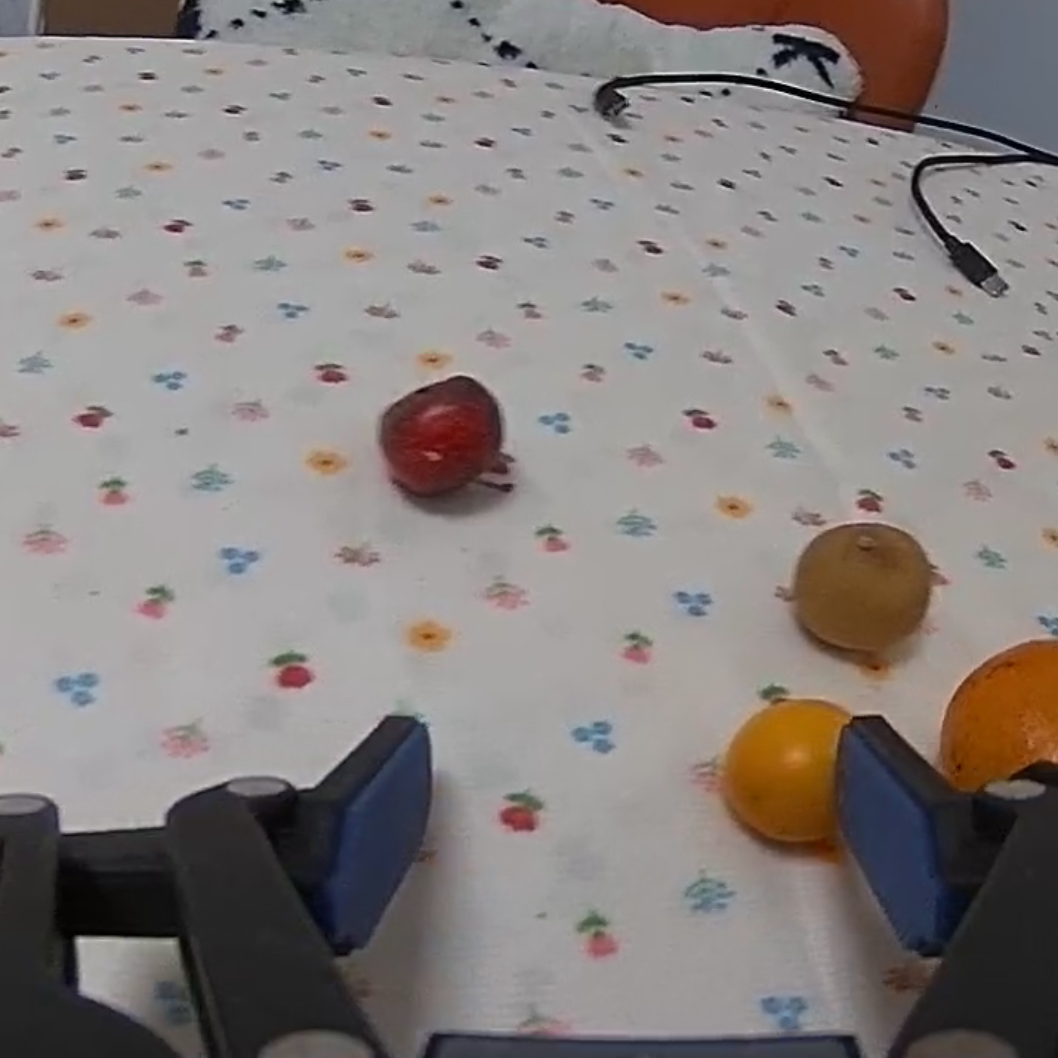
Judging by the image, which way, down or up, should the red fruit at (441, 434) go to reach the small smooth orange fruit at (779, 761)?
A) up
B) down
B) down
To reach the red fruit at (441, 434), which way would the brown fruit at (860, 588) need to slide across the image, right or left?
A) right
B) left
B) left
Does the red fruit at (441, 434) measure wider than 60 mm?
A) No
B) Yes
A) No
